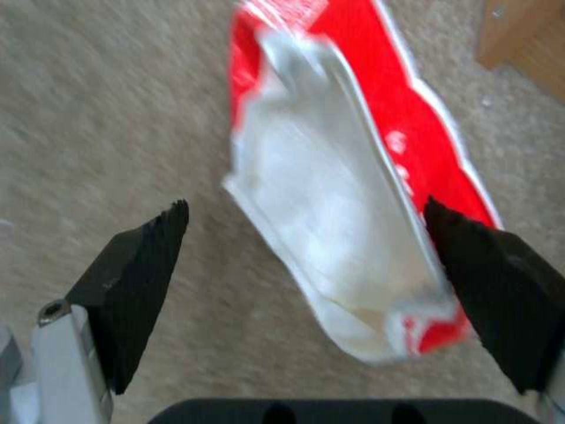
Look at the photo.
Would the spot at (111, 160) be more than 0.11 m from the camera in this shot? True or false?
True

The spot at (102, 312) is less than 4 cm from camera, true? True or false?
False

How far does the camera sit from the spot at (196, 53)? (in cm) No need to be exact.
16 cm

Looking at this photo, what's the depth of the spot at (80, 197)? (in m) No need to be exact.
0.13 m

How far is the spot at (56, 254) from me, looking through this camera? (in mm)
125 mm

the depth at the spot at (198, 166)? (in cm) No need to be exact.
15 cm

